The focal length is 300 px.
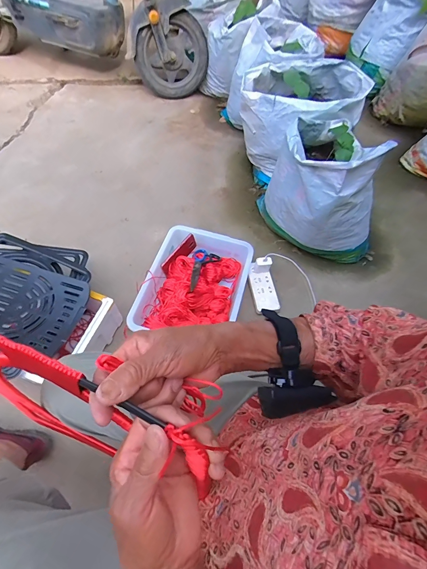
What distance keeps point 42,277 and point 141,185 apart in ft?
2.051

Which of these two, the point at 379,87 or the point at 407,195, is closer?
the point at 407,195

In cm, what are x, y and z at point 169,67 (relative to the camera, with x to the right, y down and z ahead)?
(-24.1, -118.3, 163.3)

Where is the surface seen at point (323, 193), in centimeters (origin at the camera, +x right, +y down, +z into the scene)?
(32.0, -26.5, 87.3)

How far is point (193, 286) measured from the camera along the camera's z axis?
2.899 feet

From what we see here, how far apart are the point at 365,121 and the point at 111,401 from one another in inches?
71.86

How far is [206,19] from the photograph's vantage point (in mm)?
1652

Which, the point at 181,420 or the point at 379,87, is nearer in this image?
the point at 181,420

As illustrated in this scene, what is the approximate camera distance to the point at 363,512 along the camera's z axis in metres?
0.201

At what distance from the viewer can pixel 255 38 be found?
4.617ft

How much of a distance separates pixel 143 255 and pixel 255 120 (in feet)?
2.213

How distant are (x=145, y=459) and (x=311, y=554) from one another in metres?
0.140

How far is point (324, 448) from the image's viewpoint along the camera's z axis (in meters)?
0.255

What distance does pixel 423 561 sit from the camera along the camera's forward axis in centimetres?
15.6

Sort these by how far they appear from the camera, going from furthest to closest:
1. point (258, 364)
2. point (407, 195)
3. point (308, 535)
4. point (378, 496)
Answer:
point (407, 195) → point (258, 364) → point (308, 535) → point (378, 496)

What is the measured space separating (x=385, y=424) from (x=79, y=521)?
398 mm

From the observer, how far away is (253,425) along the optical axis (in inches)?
15.80

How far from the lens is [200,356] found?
26.6cm

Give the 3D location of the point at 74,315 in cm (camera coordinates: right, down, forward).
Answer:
(-36.0, 8.0, 77.5)

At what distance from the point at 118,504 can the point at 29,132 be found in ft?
5.745

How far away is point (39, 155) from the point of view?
135.6 cm

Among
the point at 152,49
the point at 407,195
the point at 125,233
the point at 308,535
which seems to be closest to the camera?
the point at 308,535

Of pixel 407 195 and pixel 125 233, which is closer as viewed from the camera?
pixel 125 233
